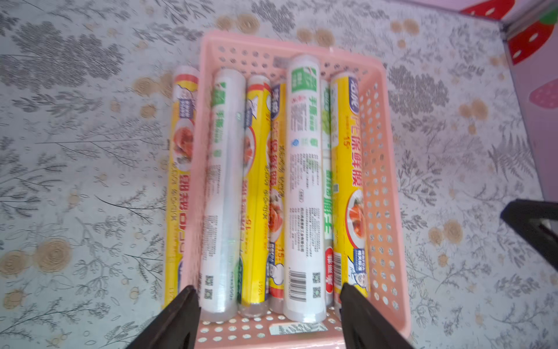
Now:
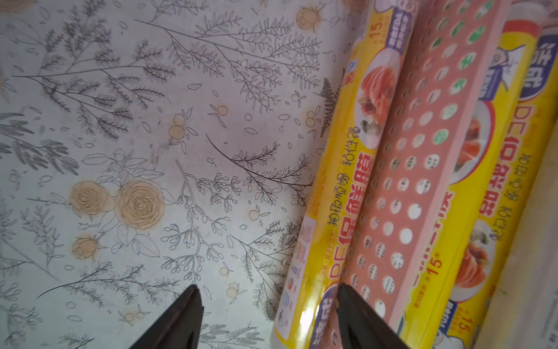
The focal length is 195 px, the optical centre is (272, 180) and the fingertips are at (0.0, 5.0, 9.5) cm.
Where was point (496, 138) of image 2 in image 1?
[259, 143]
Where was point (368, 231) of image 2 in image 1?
[197, 216]
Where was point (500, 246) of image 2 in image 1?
[283, 199]
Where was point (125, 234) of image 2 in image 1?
[44, 278]
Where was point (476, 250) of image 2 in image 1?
[275, 206]
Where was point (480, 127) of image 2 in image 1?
[250, 140]
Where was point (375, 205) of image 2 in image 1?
[198, 200]
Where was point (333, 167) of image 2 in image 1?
[168, 187]
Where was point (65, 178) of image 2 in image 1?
out of view
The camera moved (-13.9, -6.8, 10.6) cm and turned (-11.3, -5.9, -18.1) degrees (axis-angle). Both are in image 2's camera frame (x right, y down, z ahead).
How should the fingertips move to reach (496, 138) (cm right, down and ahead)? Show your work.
Same point in image 1: (259, 143)
Lens distortion: small
With the camera's turn undone = (259, 143) rotated by (11.3, 5.9, 18.1) degrees = (298, 102)
Shift in x = 298 - 496 = -198 px
Pixels from centre = 298 - 272 = 26 px
Depth = (focal length * move right - pixels from centre * move ahead) / shift = (195 * (-13.9) - 26 * 10.6) / (-198) = (-2710.5 - 275.6) / (-198) = -2986.1 / (-198) = 15.1 cm
Right of the camera ~ 17.4 cm
Down from the camera ~ -3.1 cm
Offset = (right, down, depth) - fingertips = (17.4, -3.1, 15.1) - (0.0, 5.0, 9.5) = (17.4, -8.1, 5.6) cm
Between the fingers? no
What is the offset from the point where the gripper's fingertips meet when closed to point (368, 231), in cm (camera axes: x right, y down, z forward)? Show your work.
Same point in image 1: (197, 216)
Lens distortion: small
With the camera's turn undone = (197, 216) rotated by (11.3, 5.9, 18.1) degrees = (218, 156)
Shift in x = 218 - 368 = -150 px
Pixels from centre = 218 - 272 = -54 px
Depth = (focal length * move right - pixels from centre * move ahead) / shift = (195 * (-13.9) - (-54) * 10.6) / (-150) = (-2710.5 - (-572.4)) / (-150) = -2138.1 / (-150) = 14.3 cm
Right of the camera ~ 7.0 cm
Down from the camera ~ 3.5 cm
Offset = (right, down, depth) - fingertips = (7.0, 3.5, 14.3) - (0.0, 5.0, 9.5) = (7.0, -1.5, 4.8) cm
Between the fingers? no
